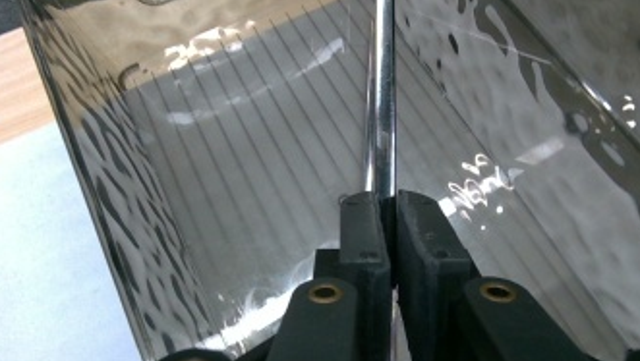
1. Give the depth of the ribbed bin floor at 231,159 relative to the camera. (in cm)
Estimated at 21.2 centimeters.
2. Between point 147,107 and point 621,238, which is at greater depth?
Point 147,107 is farther.
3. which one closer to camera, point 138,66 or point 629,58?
Point 629,58 is closer to the camera.
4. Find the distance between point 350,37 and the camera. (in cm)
Depth: 23.5 centimeters.
